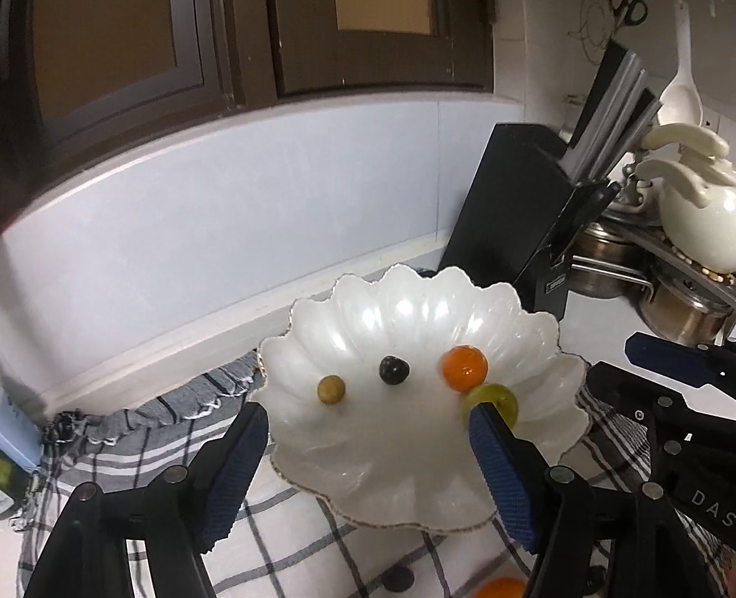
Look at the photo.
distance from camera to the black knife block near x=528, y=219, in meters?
About 0.301 meters from the camera.
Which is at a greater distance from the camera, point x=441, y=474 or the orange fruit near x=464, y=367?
The orange fruit near x=464, y=367 is the farther one.
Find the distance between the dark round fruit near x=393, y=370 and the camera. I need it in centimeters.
Maybe 31.8 centimeters.
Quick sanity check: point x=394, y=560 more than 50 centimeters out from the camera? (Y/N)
N.
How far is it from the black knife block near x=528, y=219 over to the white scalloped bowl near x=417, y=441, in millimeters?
233 millimeters or so.
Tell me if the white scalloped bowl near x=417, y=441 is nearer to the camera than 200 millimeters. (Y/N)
N.
